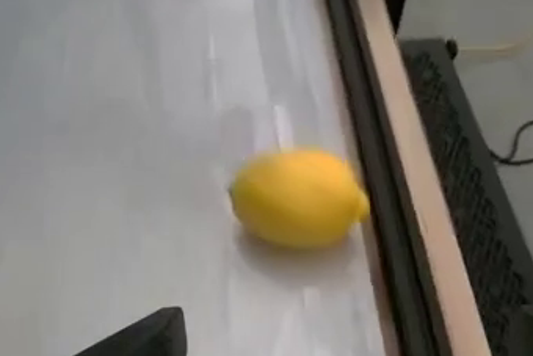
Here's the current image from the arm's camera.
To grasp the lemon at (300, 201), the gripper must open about sixty-six millimetres.
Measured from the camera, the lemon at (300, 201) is two hundred forty-eight millimetres away.
